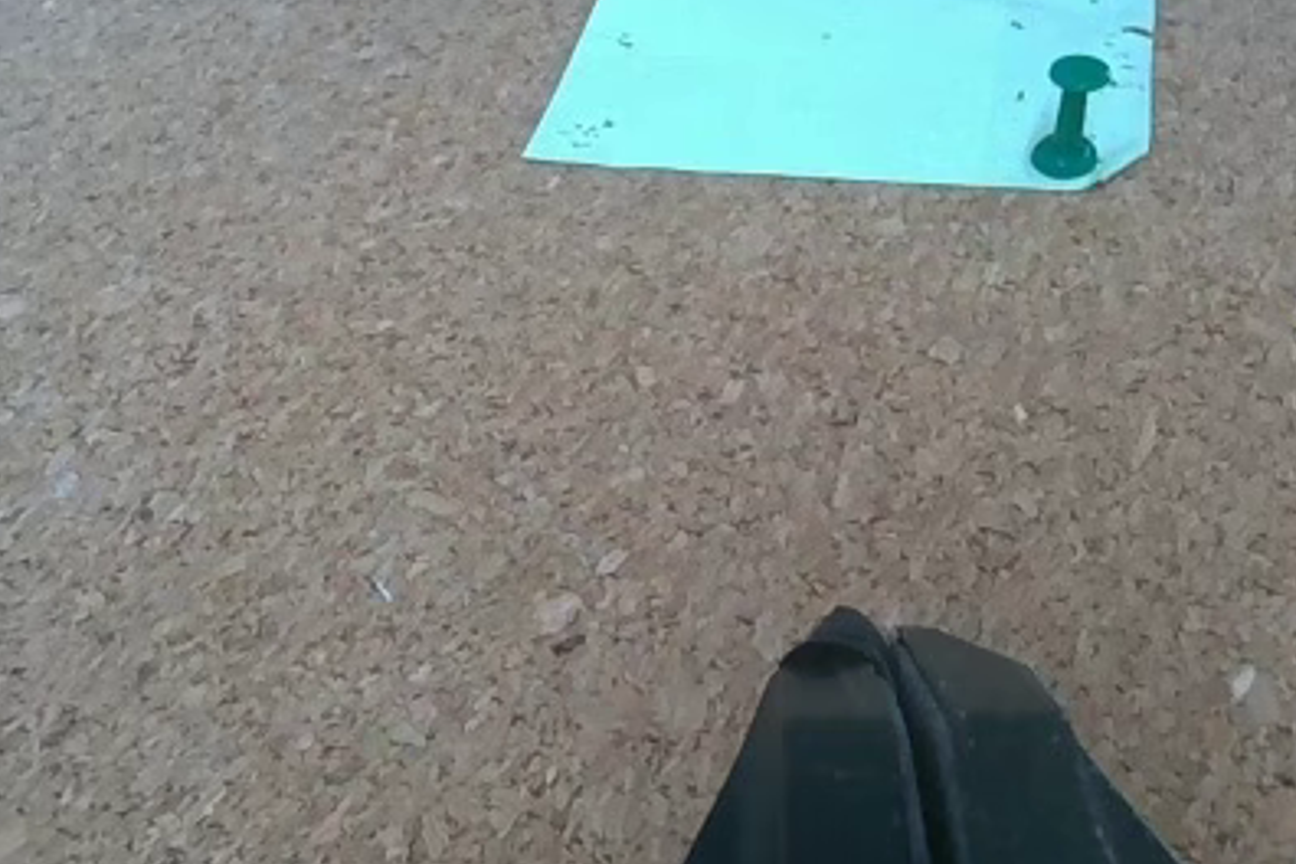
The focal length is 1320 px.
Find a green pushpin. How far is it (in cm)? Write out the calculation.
Pixel: (1068, 119)
Edges: (1062, 177), (1080, 58)
Size in pixels = sqrt((1080 - 1062)^2 + (177 - 58)^2) = 120 px
True size: about 1.4 cm
Depth = focal length * true size / size in pixels = 1320 * 1.4 / 120 = 15.4 cm
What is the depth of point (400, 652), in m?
0.117
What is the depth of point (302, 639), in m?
0.119
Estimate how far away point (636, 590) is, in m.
0.119
